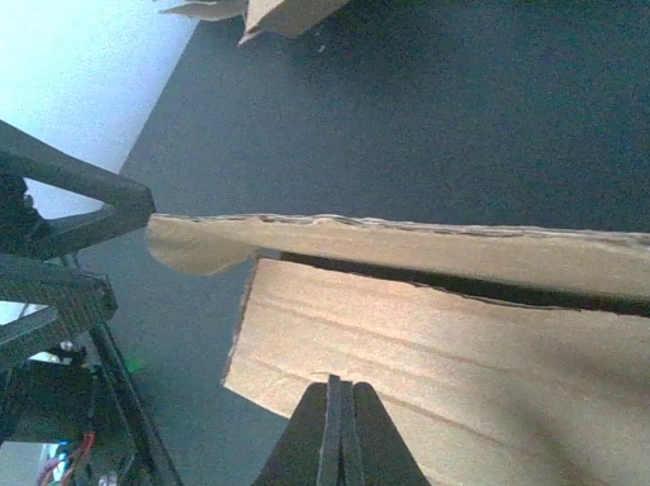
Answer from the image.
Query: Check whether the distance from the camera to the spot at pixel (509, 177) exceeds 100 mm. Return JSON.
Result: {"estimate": true}
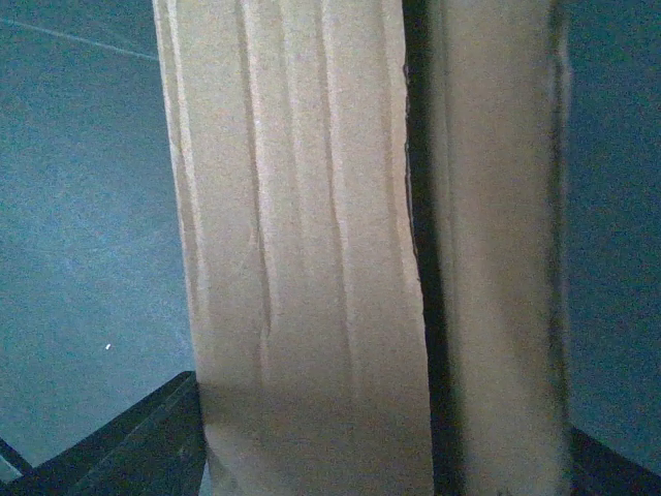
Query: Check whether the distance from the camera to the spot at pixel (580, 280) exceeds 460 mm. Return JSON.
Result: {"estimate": false}
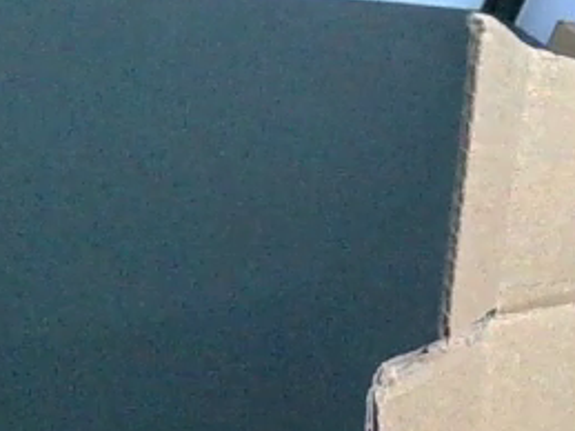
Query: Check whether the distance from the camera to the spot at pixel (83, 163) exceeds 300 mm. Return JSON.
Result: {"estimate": true}
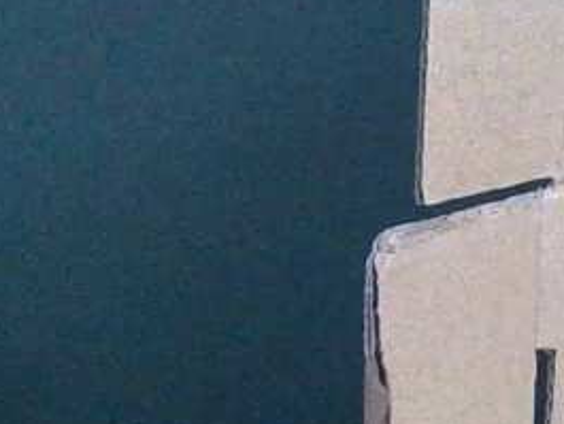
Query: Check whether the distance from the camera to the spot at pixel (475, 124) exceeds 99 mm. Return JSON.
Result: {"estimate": true}
